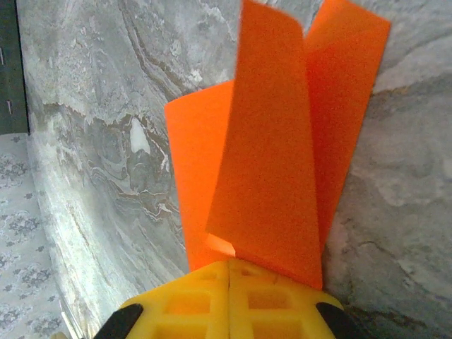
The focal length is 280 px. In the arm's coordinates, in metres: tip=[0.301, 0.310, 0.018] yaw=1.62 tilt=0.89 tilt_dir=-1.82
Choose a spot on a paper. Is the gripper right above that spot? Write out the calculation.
Paper: at (291, 125)
Going straight down, the gripper lands at: (238, 270)
Offset right in the image: about 0.028 m
Offset up in the image: about 0.052 m
Image right, in the arm's axes = (cos(yaw), sin(yaw)) = (cos(1.62), sin(1.62)) = (-0.049, 0.999)
Image up, in the arm's axes = (-sin(yaw), cos(yaw)) = (-0.999, -0.049)
Move = offset right * image right + offset up * image up = 0.028 * (-0.049, 0.999) + 0.052 * (-0.999, -0.049) = (-0.053, 0.025) m
New position = tip + move = (0.301, 0.310) + (-0.053, 0.025) = (0.248, 0.335) m
Length of the move = sqrt((-0.053)^2 + 0.025^2) = 0.059 m
Lined up (within 0.02 m)? 0.059 >= 0.02, so no
